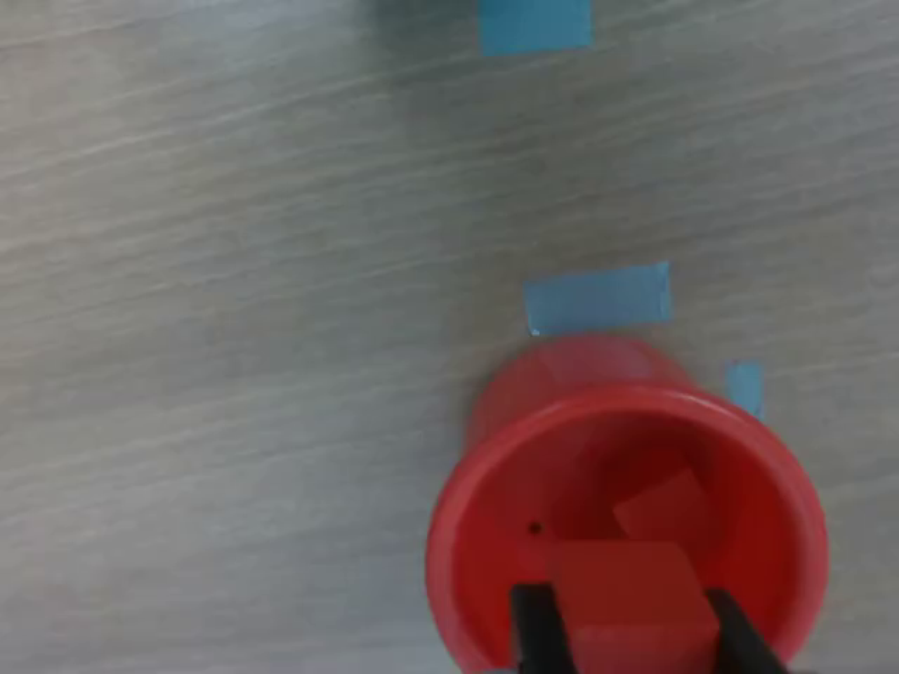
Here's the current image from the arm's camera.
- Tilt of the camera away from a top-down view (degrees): 16°
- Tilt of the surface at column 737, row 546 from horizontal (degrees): 86°
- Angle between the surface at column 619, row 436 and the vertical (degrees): 79°
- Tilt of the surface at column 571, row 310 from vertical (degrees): 89°
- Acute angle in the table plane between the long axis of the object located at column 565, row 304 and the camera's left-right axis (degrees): 7°
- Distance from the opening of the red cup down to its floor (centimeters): 7.7 centimeters
